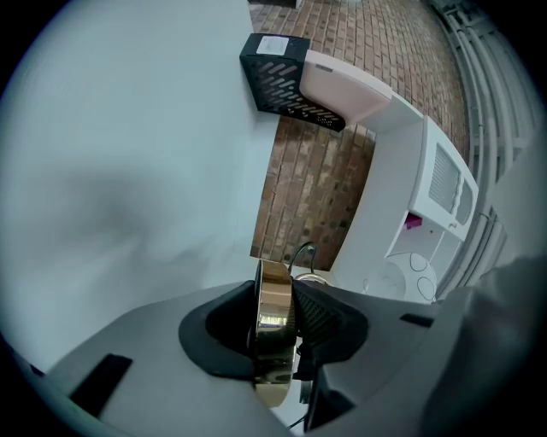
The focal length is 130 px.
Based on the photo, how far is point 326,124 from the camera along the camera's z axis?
15.15 inches

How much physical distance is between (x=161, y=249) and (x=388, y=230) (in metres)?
0.56

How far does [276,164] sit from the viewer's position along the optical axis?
0.55 meters

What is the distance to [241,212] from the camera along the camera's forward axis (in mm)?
515

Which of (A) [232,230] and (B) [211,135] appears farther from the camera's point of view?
(A) [232,230]

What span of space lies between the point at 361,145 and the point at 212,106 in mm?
645

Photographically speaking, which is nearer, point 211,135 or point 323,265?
point 211,135

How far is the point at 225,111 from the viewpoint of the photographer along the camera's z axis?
211mm

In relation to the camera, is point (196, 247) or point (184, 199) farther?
point (196, 247)

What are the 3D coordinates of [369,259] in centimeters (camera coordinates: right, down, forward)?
(33.4, 14.5, 38.2)

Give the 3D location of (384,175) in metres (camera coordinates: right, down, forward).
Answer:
(0.412, -0.160, 0.385)

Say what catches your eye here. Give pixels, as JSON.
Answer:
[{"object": "black slotted box", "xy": [278, 73]}]

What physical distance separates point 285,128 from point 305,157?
16.0 cm

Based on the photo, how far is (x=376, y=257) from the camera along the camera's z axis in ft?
1.16

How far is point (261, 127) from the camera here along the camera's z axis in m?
0.43

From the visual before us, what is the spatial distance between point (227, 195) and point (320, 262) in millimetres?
609

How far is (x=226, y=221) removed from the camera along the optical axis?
40.8 cm

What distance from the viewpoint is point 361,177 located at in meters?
0.55
